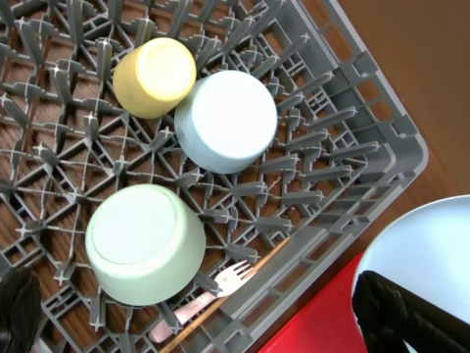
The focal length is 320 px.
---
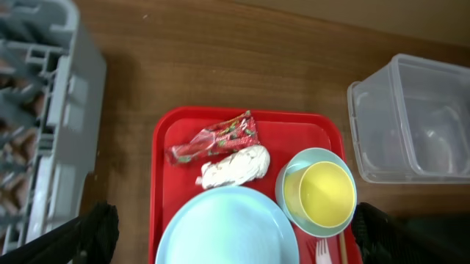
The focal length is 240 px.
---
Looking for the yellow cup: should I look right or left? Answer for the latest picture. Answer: right
